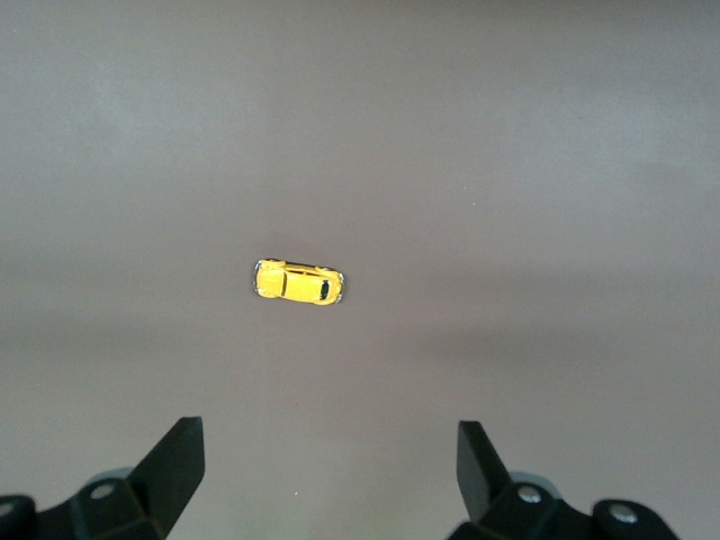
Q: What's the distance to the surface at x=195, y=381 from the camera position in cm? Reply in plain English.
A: Around 58.5 cm.
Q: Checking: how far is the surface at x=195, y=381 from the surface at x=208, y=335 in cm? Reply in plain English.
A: Around 6.9 cm, point to point.
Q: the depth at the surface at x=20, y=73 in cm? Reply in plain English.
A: The surface at x=20, y=73 sits about 50.0 cm away.
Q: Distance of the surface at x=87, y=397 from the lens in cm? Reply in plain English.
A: 58.3 cm or so.
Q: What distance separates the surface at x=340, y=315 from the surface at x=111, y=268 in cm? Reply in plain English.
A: Around 29.7 cm, point to point.
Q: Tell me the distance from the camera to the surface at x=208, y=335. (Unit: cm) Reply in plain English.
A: Close to 57.3 cm.
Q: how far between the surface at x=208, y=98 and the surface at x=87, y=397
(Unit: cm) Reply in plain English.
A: Approximately 42.7 cm.
